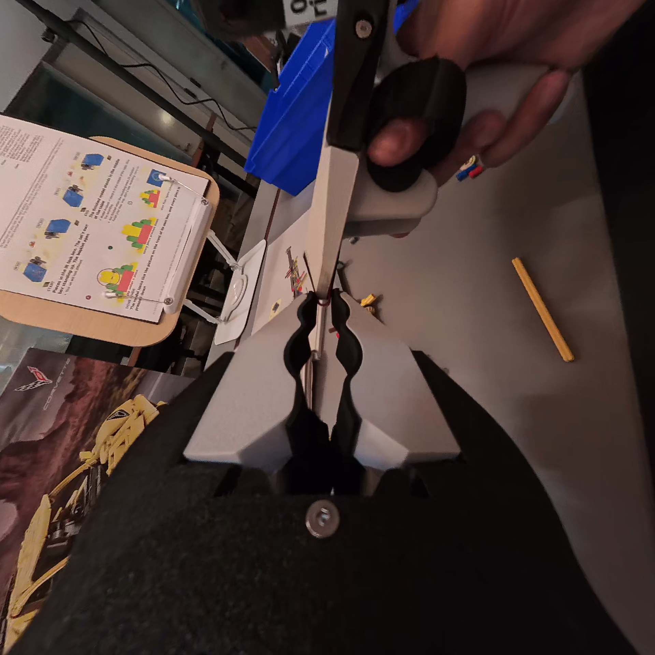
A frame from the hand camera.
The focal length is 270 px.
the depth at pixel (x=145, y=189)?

Approximately 474 millimeters.

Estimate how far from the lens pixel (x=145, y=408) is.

Looks like 408 millimeters.

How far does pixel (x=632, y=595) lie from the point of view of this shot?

Looks like 106 millimeters.

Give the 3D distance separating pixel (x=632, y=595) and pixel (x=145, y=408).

It's about 491 millimeters.

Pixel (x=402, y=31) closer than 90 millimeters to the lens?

no

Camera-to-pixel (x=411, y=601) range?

About 41 millimeters from the camera.

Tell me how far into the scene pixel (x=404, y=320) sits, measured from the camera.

Approximately 235 millimeters.

